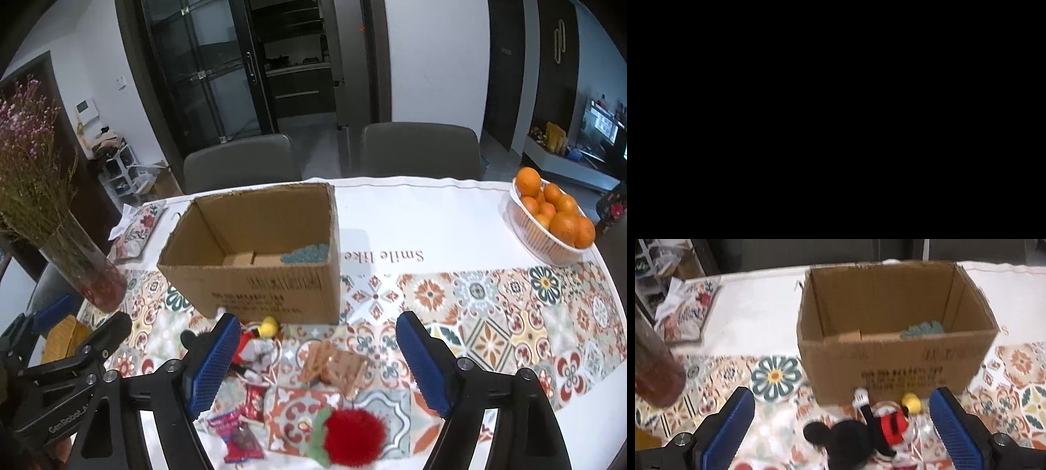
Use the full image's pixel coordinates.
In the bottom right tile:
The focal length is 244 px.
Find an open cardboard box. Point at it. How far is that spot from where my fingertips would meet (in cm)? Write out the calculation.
Where the fingertips would meet: at (841, 387), depth ≈ 13.1 cm
Open cardboard box: at (896, 327), depth ≈ 43.2 cm
Ahead = object depth − fingertip depth = 43.2 − 13.1 = 30.1 cm
Right of the fingertips ≈ 9.9 cm
Down from the fingertips ≈ -2.8 cm
Straight-line distance = √(ahead² + right² + down²) = √(30.1² + 9.9² + (-2.8)²) = 31.8 cm
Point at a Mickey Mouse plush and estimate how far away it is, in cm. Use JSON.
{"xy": [864, 435], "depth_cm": 27.0}
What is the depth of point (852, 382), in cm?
30.1
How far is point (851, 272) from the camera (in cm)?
35.3
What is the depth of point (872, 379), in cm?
29.7
